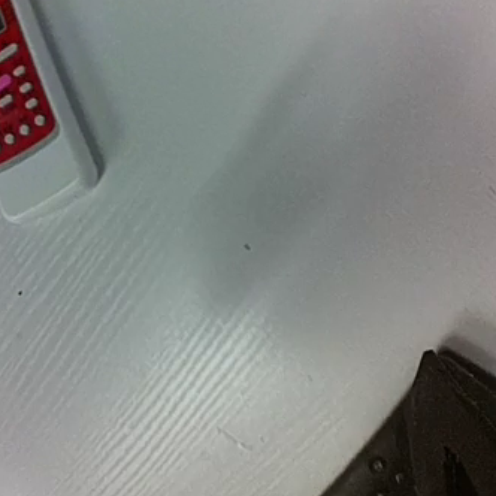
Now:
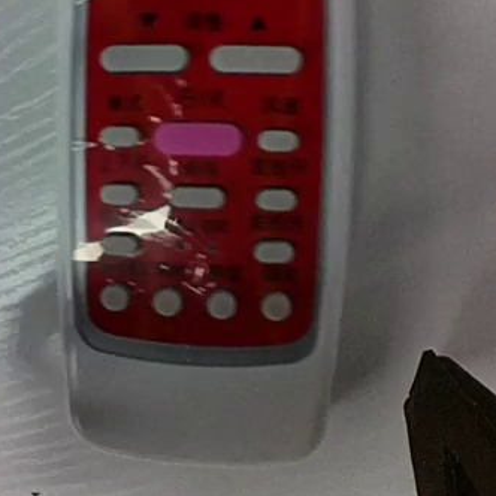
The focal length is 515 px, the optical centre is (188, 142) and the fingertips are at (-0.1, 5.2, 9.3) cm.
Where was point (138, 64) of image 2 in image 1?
out of view
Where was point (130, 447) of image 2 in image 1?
[23, 207]
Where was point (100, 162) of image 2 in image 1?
out of view
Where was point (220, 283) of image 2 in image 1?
[22, 123]
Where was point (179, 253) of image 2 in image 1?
[8, 121]
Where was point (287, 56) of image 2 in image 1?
[13, 46]
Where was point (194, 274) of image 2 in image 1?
[14, 125]
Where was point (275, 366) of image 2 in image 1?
[51, 143]
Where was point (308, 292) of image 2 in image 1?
[48, 110]
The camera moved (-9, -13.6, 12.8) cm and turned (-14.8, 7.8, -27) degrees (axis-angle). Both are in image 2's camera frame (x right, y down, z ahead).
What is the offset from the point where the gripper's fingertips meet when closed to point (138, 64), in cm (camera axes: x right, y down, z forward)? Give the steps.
Same point in image 1: out of view, so can't triangulate
Estimated depth ≈ 8.6 cm
Right of the camera = (x - centre x) * depth / focal length = (138 - 188) * 8.6 / 515 = -0.8 cm
Down from the camera = (y - centre y) * depth / focal length = (64 - 142) * 8.6 / 515 = -1.3 cm
Offset = (right, down, depth) - fingertips = (-0.8, -1.3, 8.6) - (-0.1, 5.2, 9.3) = (-0.7, -6.5, -0.7) cm
Between the fingers? no
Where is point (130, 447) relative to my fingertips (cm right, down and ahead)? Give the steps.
Same point in image 1: (23, 207)
Lens distortion: too large to triangulate
Estimated depth ≈ 9.4 cm
Right of the camera ≈ -1.2 cm
Down from the camera ≈ 6.4 cm
Offset = (right, down, depth) - fingertips = (-1.2, 6.4, 9.4) - (-0.1, 5.2, 9.3) = (-1.1, 1.2, 0.1) cm
Between the fingers? maybe
